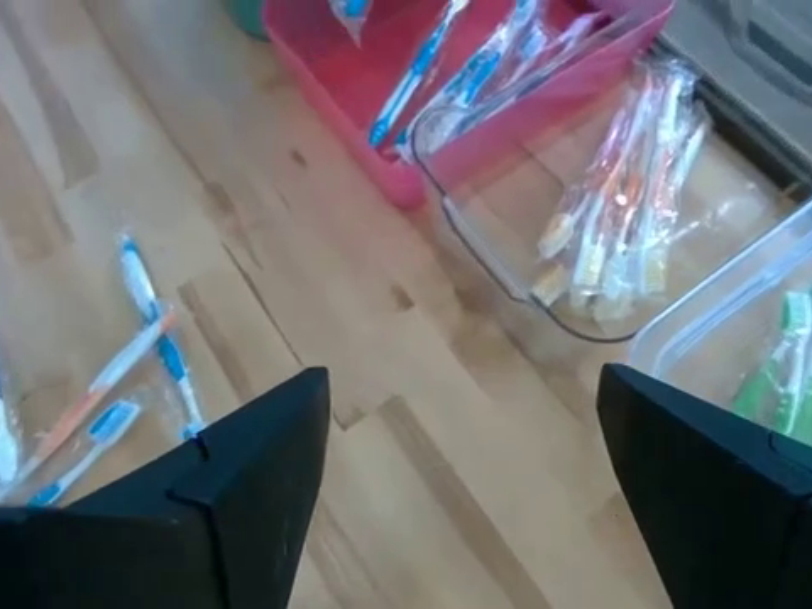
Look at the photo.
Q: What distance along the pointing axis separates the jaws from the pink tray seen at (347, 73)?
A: 40 centimeters
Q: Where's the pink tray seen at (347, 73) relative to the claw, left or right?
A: left
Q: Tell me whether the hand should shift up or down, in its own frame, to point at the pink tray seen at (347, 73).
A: up
